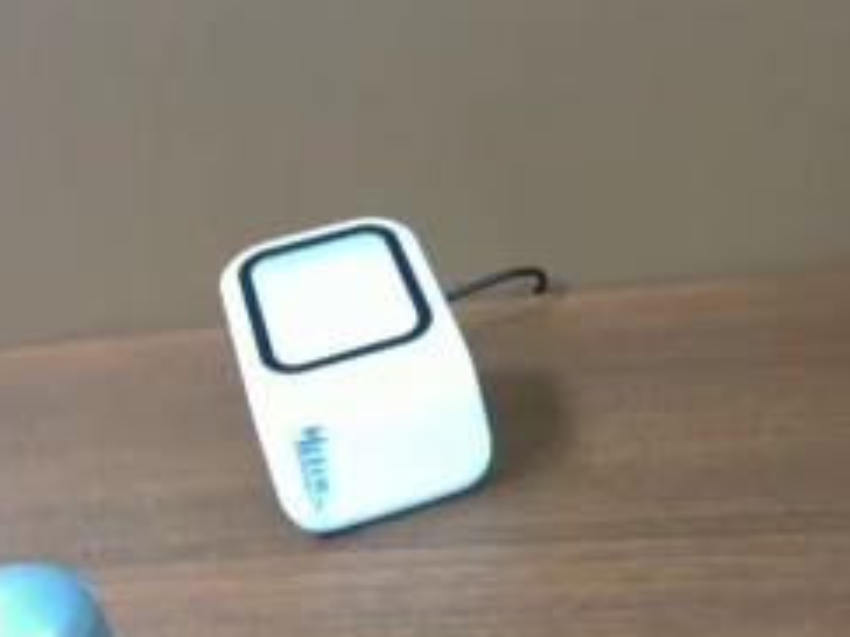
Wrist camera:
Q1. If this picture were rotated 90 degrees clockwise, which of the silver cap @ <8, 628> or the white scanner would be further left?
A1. The silver cap

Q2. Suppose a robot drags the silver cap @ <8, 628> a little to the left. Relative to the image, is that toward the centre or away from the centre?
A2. Away from the centre

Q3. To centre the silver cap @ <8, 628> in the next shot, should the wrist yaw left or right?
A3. Left

